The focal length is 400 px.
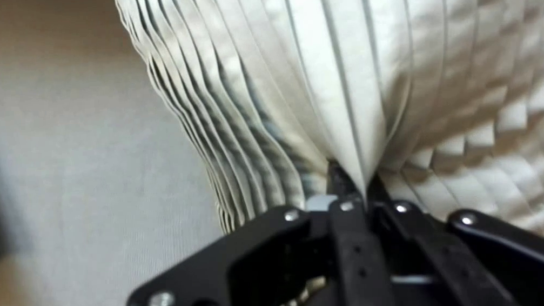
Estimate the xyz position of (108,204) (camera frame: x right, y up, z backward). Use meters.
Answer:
(-0.225, -0.070, -0.547)

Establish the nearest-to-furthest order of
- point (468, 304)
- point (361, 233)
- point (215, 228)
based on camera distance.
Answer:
point (468, 304), point (361, 233), point (215, 228)

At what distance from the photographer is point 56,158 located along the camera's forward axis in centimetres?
57.0

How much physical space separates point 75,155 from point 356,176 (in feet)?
1.703

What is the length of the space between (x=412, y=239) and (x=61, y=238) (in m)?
0.587

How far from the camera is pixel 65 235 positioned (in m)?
0.571

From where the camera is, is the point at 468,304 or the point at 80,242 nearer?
the point at 468,304

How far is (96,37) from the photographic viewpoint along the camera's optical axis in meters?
0.544

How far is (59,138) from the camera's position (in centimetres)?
56.8

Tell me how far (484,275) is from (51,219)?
24.27 inches

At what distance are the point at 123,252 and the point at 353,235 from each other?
1.654 feet

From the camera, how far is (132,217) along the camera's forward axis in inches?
21.11

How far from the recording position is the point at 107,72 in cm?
54.0

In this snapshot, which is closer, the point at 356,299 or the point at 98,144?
the point at 356,299

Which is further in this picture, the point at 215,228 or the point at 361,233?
the point at 215,228

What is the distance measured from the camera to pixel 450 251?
9.7 centimetres

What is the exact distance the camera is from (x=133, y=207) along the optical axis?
535mm

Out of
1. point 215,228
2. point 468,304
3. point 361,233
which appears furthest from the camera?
point 215,228

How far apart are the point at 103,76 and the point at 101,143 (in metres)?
0.092

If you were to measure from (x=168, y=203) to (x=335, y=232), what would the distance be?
0.441 m

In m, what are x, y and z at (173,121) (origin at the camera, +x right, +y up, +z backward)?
(-0.128, 0.041, -0.514)

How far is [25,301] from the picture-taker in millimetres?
597

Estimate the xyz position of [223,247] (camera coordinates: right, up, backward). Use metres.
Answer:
(-0.013, -0.025, -0.105)
